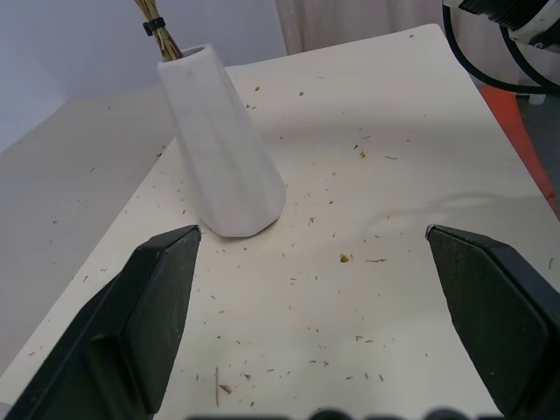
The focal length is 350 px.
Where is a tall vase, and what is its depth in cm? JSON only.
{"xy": [240, 188], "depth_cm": 25.8}
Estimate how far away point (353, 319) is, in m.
0.213
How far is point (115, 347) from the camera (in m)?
0.060
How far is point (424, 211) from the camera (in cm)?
26.5
